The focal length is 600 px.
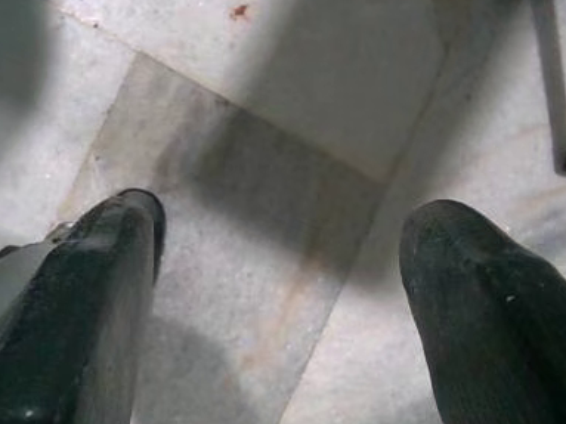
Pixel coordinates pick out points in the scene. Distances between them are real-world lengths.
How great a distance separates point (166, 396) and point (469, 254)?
0.612 m

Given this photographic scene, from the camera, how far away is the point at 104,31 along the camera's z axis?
0.624m

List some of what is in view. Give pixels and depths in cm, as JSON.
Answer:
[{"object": "tiled floor", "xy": [343, 64], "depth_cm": 66.8}]

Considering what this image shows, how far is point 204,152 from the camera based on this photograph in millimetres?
643

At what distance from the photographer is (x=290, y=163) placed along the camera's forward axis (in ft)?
2.163

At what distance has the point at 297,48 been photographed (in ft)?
2.163

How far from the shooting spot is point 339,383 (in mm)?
672

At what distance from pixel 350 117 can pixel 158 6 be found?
0.807 feet

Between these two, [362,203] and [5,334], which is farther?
[362,203]

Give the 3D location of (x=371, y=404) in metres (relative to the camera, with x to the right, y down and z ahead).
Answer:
(0.097, 0.213, 0.678)

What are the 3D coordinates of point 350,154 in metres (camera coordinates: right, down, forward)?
(0.074, -0.065, 0.670)

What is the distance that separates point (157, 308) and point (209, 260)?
0.248 ft

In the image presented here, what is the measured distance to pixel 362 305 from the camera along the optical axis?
0.675 meters

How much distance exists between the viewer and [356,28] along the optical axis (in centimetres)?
67.0

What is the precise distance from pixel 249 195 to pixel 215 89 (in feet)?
0.404

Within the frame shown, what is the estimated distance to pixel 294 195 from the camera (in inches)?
26.00

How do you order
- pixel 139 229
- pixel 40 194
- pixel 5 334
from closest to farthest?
pixel 5 334, pixel 139 229, pixel 40 194

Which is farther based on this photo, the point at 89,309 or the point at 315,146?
the point at 315,146
